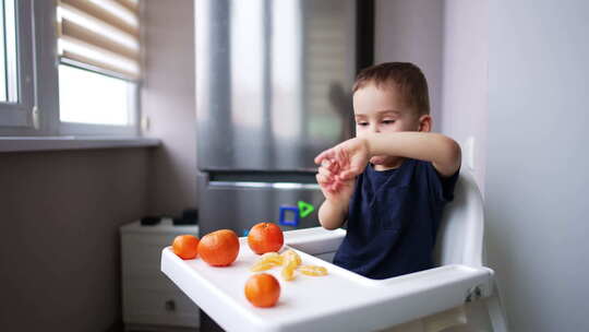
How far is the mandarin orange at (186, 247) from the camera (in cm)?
70.1
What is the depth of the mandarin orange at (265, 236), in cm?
75.2
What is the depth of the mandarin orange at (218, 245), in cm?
66.3
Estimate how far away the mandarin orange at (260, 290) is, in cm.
49.0
